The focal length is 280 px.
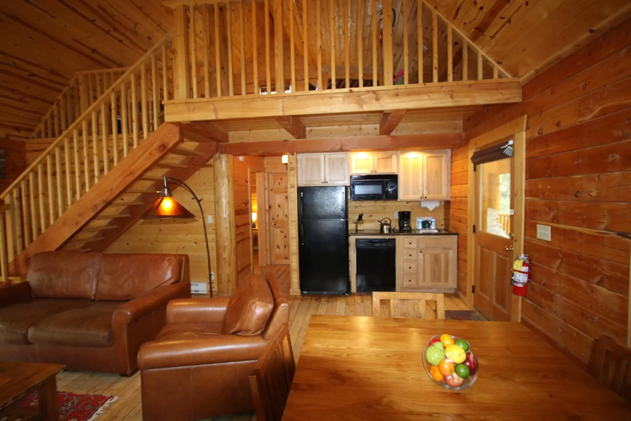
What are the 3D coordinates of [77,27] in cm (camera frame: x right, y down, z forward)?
(-297, -228, 348)

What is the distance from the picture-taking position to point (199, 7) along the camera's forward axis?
2869 millimetres

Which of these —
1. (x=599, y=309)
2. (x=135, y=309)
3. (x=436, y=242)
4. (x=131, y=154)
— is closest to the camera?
(x=599, y=309)

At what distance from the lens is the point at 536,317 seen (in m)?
2.33

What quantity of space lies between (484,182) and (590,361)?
7.51 ft

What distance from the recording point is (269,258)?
6.28m

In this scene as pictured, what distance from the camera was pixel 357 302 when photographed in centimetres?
384

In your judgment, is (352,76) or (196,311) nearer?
(196,311)

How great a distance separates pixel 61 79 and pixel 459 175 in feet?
19.2

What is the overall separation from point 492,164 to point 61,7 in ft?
16.9

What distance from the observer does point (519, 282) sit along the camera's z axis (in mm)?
2404

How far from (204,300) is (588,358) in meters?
2.77

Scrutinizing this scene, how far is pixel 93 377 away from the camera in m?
2.32

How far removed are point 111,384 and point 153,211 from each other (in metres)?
1.42

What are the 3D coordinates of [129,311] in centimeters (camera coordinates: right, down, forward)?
(-149, 80, 224)

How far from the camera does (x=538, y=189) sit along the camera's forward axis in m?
2.28

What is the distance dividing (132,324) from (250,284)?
1.08 meters

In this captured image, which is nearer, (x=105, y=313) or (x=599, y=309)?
(x=599, y=309)

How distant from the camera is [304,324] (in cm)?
322

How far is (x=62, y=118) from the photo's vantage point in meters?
4.34

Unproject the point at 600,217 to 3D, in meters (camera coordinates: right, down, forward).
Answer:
(1.76, 0.04, 1.73)

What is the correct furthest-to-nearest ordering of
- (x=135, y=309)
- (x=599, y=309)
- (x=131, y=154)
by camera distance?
(x=131, y=154)
(x=135, y=309)
(x=599, y=309)

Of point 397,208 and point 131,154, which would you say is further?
point 397,208
